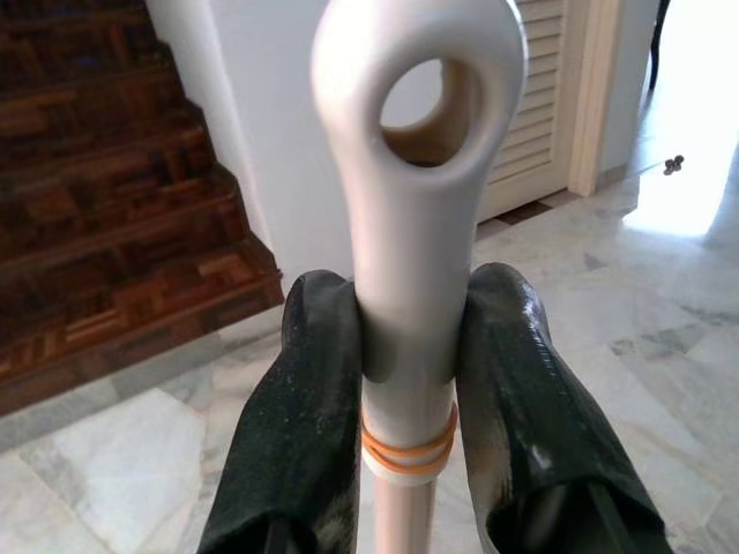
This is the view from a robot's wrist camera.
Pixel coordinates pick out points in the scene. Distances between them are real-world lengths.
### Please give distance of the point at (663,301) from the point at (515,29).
That's roughly 1.285 m.

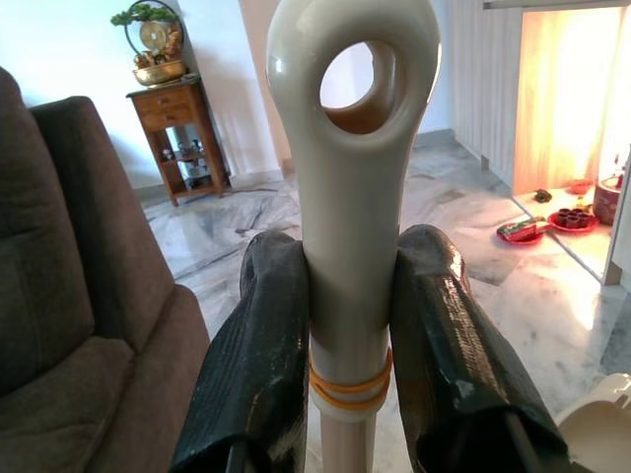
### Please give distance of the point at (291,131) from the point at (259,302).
That's roughly 0.030 m.

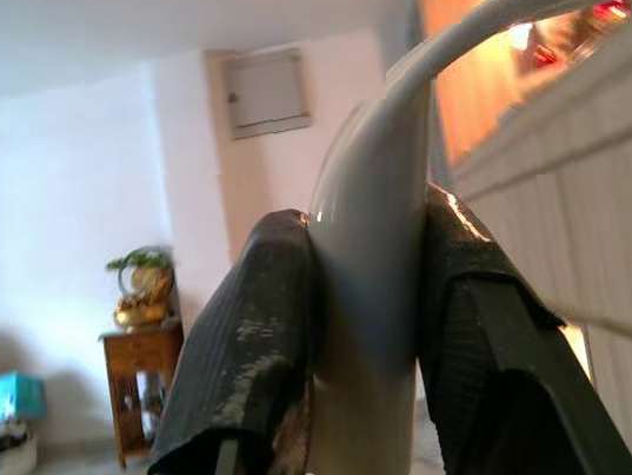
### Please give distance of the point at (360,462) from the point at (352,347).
That's roughly 0.023 m.

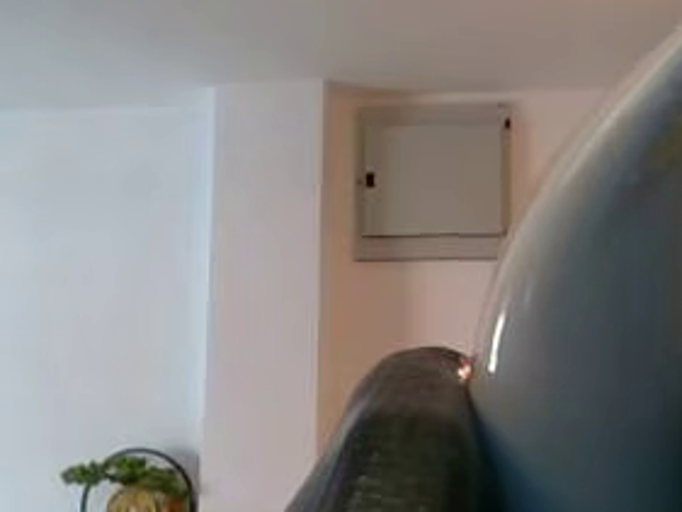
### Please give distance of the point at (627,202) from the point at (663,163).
That's roughly 0.004 m.

